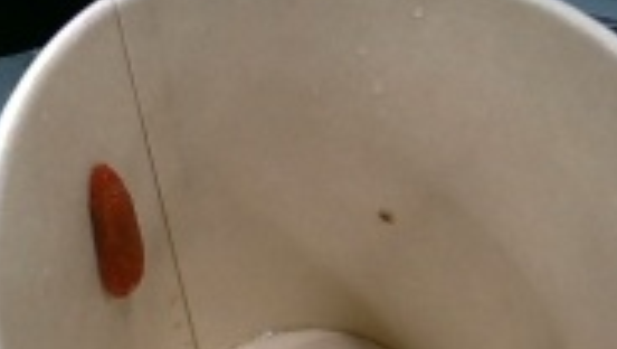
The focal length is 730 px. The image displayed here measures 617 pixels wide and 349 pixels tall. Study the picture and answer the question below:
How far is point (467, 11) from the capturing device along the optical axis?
0.10 metres

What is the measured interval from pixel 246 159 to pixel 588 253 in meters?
0.06

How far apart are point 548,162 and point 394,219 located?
0.153ft

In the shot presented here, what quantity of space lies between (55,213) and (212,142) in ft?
0.14

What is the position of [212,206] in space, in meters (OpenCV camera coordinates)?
(-0.018, 0.006, 0.135)

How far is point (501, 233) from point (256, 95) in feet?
0.15

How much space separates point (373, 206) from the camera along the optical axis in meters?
0.14

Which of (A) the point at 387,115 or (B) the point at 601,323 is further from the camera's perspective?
(A) the point at 387,115

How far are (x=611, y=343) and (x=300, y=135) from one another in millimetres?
60

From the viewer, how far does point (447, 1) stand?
9.7 centimetres

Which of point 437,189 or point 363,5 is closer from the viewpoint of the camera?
point 363,5

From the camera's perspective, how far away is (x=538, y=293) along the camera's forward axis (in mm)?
112

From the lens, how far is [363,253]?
0.509 ft

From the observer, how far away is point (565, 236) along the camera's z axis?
100mm

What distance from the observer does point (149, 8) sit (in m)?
0.09

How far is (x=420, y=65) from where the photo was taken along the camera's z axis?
0.11 metres

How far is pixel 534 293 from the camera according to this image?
114 mm

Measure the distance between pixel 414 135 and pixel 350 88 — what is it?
13 millimetres

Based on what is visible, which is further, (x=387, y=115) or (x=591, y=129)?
(x=387, y=115)

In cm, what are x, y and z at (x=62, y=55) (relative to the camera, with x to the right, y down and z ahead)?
(-2.8, -1.4, 8.2)

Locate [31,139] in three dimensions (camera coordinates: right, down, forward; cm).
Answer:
(-3.0, -0.4, 7.8)
